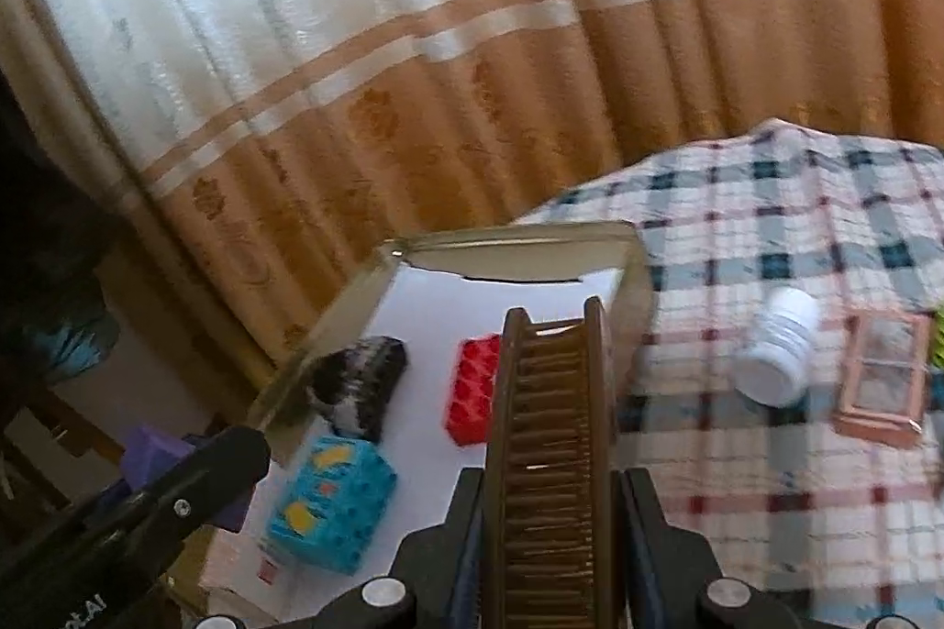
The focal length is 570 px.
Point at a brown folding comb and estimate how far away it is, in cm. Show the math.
Position in the image: (550, 506)
Endpoints: (484, 539), (618, 532)
Apparent size = √((618 - 484)² + (539 - 532)²) = 134 px
Physical size ≈ 2.4 cm
Depth = focal length × physical size / apparent size = 570 × 2.4 / 134 = 10.2 cm
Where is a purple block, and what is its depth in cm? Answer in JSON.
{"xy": [149, 446], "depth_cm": 13.5}
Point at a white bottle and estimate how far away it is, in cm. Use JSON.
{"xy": [778, 346], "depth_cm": 24.5}
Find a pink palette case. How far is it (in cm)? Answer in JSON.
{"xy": [883, 387], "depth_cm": 22.6}
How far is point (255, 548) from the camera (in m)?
0.237
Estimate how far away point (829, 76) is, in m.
0.490
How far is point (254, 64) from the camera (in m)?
0.655
